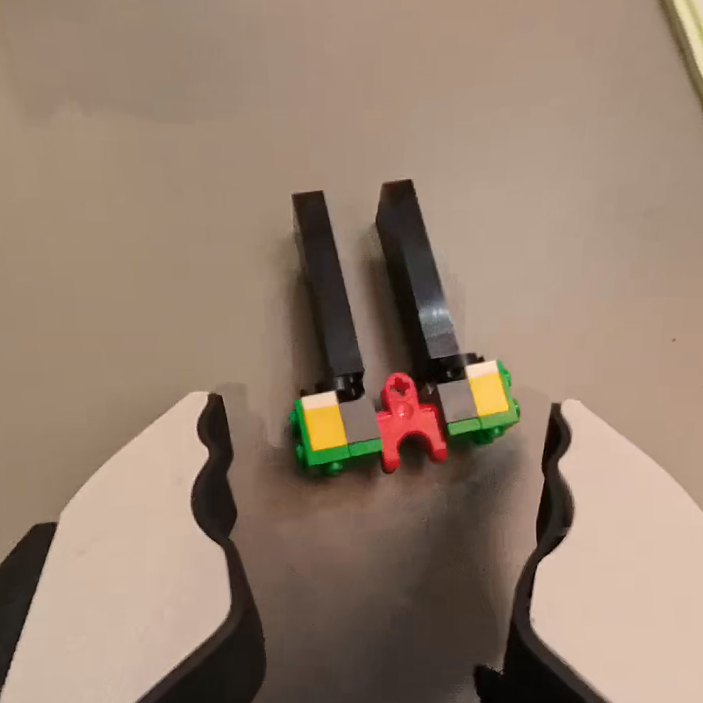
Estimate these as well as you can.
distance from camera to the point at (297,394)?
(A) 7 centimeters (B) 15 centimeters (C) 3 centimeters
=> B
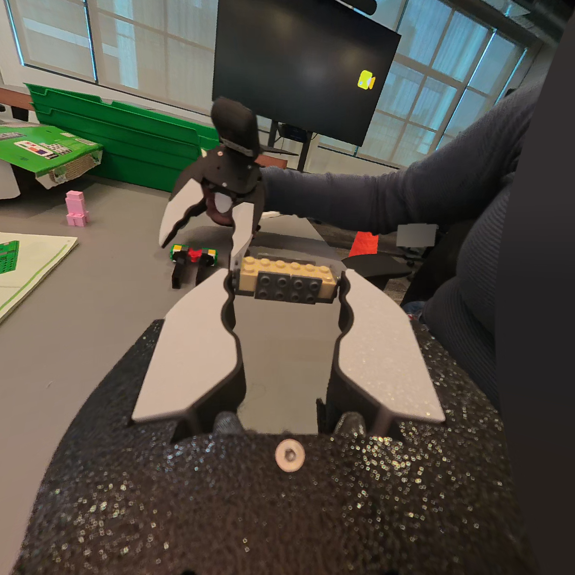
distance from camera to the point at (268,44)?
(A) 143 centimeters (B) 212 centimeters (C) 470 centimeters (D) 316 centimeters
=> B
